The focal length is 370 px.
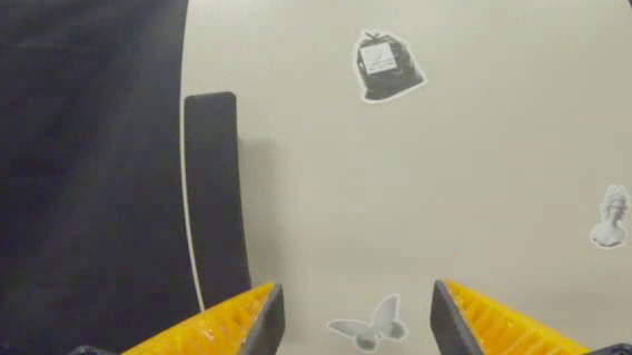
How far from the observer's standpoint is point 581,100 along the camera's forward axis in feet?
0.596

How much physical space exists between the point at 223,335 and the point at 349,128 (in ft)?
0.496

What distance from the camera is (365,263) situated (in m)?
0.211

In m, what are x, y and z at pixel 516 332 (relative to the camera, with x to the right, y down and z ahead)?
(0.064, 0.060, 0.094)

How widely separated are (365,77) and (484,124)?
0.268 feet

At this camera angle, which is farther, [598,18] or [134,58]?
[134,58]

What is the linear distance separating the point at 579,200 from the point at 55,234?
561 millimetres

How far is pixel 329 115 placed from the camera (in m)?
0.216

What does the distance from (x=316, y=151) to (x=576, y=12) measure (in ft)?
0.732

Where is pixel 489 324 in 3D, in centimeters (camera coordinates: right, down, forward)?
(5.9, 6.0, 10.4)

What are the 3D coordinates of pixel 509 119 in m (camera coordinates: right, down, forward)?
(0.119, -0.039, 0.194)

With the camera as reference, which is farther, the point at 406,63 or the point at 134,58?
the point at 134,58

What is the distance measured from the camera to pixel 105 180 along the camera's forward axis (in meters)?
0.476

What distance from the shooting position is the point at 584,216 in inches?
7.15

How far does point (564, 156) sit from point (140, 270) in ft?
1.734

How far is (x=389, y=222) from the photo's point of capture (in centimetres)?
20.8

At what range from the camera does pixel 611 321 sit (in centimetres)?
17.3

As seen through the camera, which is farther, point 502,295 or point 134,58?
point 134,58

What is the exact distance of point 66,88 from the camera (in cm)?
41.3

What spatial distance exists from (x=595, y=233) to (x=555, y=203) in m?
0.042

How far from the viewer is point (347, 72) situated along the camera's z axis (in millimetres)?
215
